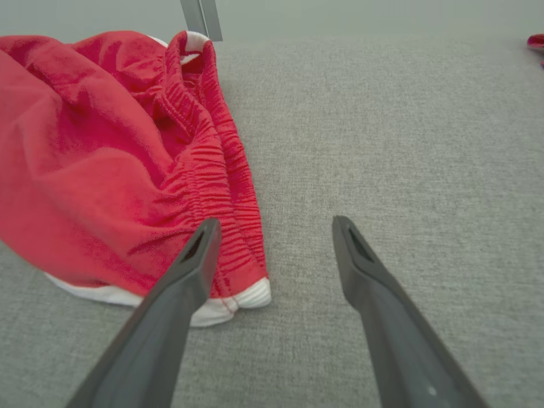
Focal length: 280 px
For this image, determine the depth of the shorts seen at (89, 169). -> 116 millimeters
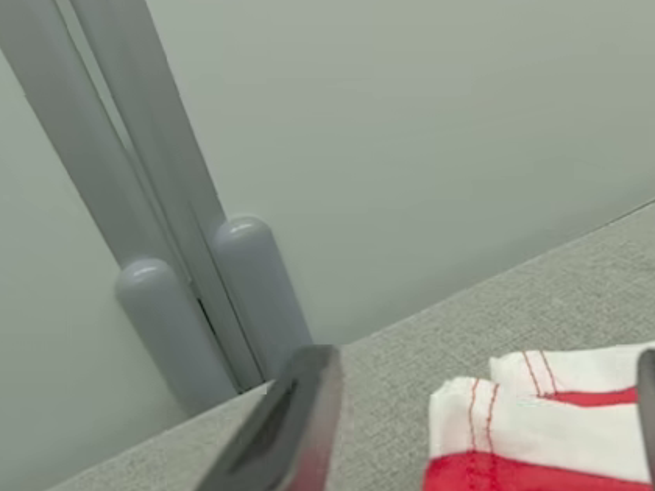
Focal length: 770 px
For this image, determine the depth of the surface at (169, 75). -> 468 millimeters
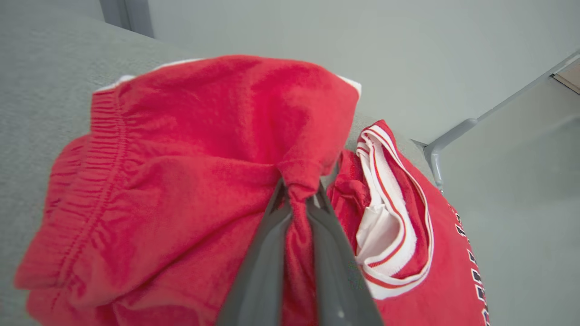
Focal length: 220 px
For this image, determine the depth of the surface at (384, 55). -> 537 millimeters
